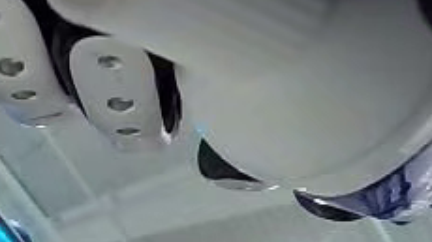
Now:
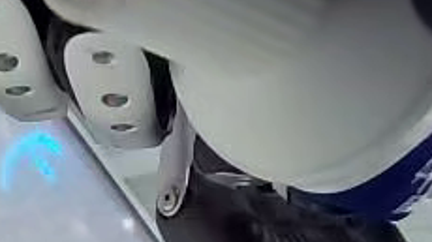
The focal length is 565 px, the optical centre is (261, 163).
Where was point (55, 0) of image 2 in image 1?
on the gripper
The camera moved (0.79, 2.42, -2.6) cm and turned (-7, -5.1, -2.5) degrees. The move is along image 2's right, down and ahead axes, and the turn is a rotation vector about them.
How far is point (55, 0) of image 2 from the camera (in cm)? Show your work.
Match in image 1: it moves with the camera, so can't triangulate
Depth by eye ≈ 6.5 cm
